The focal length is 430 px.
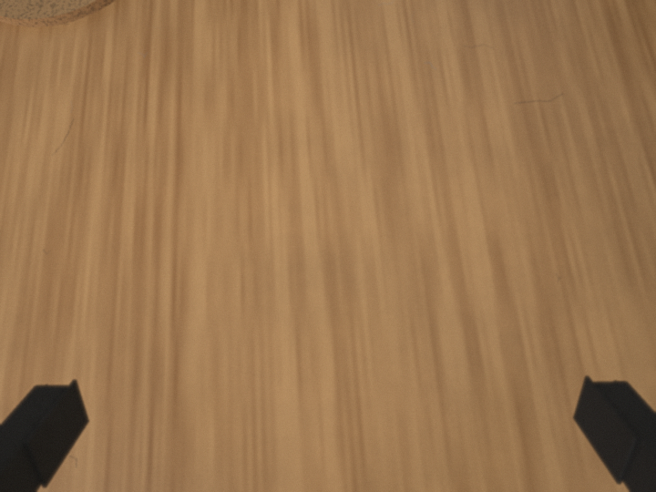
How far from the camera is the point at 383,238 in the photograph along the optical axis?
135mm

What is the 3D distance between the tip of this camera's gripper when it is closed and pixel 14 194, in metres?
0.132

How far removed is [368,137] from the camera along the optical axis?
14.5cm

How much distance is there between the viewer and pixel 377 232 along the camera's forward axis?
0.446ft

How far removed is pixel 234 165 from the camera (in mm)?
146

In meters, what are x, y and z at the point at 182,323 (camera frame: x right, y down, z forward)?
(-0.044, 0.024, 0.133)

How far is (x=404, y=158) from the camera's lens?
5.59 inches

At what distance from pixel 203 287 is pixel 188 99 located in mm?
69

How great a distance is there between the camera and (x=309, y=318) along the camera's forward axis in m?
0.130

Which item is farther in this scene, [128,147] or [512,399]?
[128,147]

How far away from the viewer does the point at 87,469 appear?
0.404 ft

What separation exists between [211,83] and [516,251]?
0.386 ft

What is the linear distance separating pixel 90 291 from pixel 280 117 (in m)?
0.084

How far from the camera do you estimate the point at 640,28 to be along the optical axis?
0.487 feet

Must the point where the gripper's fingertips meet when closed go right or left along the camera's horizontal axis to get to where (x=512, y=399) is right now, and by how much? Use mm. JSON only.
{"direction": "right", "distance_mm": 51}

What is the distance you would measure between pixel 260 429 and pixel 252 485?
0.047ft

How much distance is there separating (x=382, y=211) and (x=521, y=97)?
0.062 metres

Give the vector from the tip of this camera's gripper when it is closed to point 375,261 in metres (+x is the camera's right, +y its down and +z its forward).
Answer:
(0.014, -0.028, 0.040)

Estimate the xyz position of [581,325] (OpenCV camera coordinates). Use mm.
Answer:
(73, 23, 124)

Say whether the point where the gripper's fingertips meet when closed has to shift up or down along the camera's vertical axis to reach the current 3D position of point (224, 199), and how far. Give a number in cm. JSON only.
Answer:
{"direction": "up", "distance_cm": 4.8}

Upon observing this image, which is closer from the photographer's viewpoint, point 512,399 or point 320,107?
point 512,399

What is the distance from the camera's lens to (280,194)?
142 mm

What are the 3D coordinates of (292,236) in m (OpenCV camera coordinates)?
(-0.011, -0.003, 0.138)

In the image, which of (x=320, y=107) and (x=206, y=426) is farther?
(x=320, y=107)

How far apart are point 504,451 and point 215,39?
165 mm
